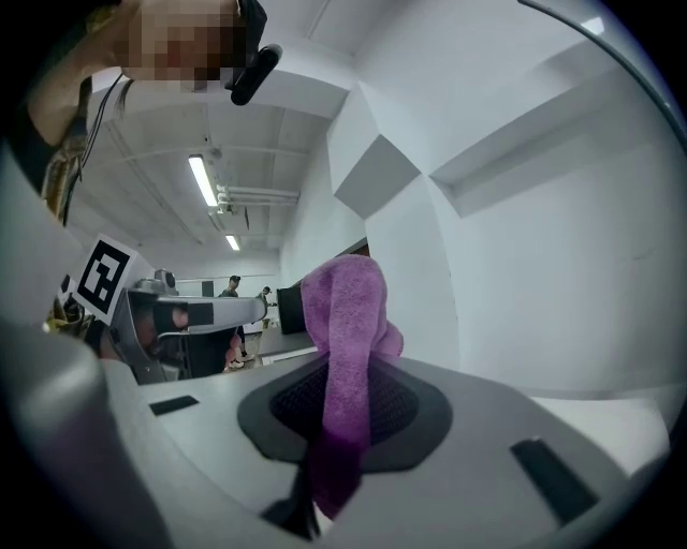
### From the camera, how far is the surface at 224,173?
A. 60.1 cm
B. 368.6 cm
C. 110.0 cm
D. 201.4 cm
D

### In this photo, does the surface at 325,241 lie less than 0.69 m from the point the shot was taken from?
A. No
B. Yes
A

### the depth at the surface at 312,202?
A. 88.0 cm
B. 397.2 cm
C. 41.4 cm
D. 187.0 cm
D

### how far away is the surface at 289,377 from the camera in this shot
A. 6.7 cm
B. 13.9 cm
A

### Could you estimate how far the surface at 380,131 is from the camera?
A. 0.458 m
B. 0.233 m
A

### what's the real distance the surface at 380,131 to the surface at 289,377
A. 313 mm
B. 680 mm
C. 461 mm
B

